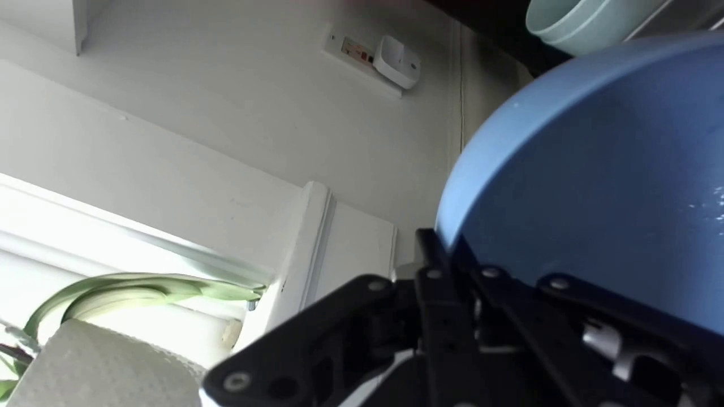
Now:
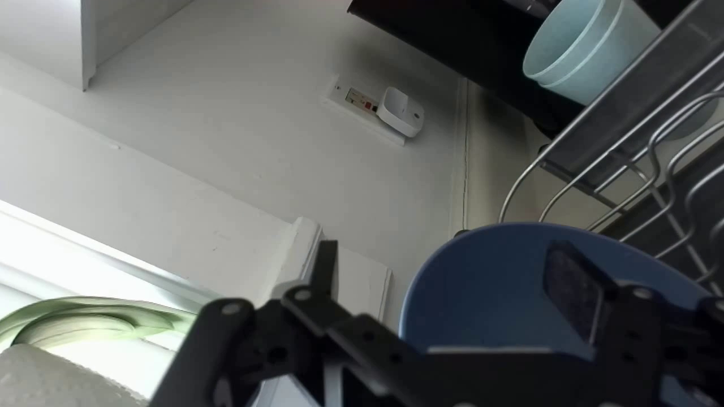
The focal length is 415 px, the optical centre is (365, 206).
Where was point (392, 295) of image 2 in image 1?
[398, 250]
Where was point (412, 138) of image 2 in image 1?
[408, 90]
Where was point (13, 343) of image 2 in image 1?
[63, 320]
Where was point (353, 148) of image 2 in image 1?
[352, 104]
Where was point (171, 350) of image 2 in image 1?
[196, 311]
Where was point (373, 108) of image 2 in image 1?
[369, 59]
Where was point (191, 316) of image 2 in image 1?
[218, 283]
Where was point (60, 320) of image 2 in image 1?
[100, 294]
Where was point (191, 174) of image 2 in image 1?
[198, 141]
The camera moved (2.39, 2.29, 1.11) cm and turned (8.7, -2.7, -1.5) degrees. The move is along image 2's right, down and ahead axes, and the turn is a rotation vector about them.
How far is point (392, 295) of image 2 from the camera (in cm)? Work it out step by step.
Match in image 1: (398, 250)
Lens distortion: small
Corrected for the turn = (398, 250) rotated by (-8.7, 2.7, 1.5) degrees = (417, 317)
Disparity in x = 417 - 392 = 25 px
Pixels from centre = 417 - 365 = 52 px
Depth = (focal length * move right - pixels from centre * move ahead) / disparity = (415 * 2.39 - 52 * 1.11) / 25 = (991.85 - 57.72) / 25 = 934.13 / 25 = 37.4 cm
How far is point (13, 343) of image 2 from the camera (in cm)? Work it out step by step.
Match in image 1: (63, 320)
Lens distortion: small
Corrected for the turn = (63, 320) rotated by (-8.7, 2.7, 1.5) degrees = (73, 378)
Disparity in x = 73 - 13 = 60 px
Pixels from centre = 73 - 365 = -292 px
Depth = (focal length * move right - pixels from centre * move ahead) / disparity = (415 * 2.39 - (-292) * 1.11) / 60 = (991.85 - (-324.12)) / 60 = 1315.97 / 60 = 21.9 cm
